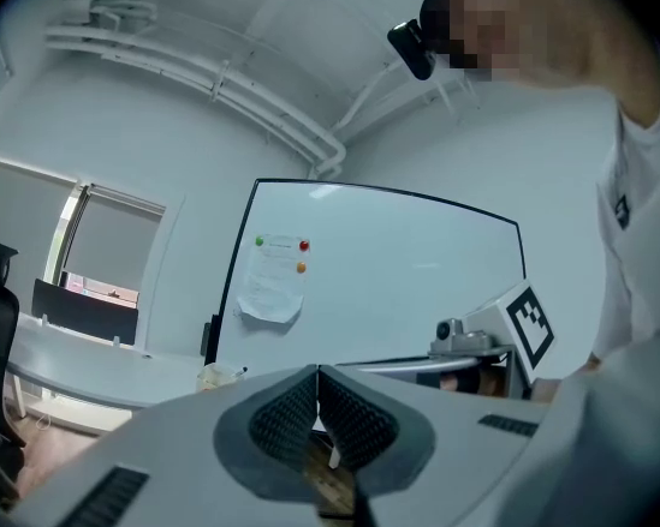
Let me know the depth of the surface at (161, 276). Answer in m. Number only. 0.918
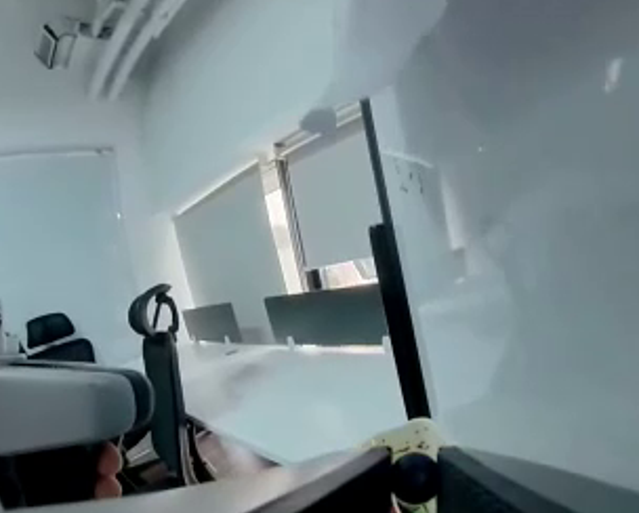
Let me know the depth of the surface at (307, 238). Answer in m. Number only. 1.678
